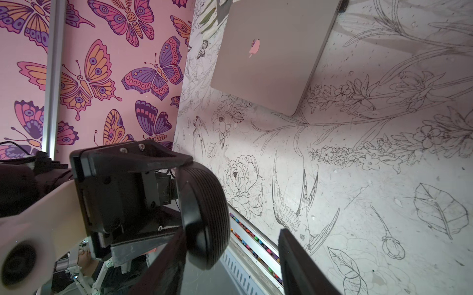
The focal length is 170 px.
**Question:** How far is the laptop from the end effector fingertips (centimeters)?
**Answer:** About 36.0 centimeters.

